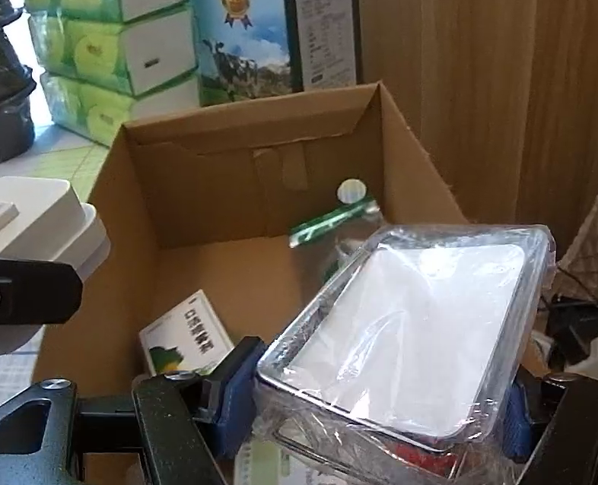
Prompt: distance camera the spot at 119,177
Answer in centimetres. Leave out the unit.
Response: 40.8

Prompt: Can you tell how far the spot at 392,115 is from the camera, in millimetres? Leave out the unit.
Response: 400

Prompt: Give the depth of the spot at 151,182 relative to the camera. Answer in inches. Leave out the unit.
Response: 18.0

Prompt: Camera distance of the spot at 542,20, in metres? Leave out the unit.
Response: 0.724

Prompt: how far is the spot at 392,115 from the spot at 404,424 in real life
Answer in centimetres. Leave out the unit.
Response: 32.2

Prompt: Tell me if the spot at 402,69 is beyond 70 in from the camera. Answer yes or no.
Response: no

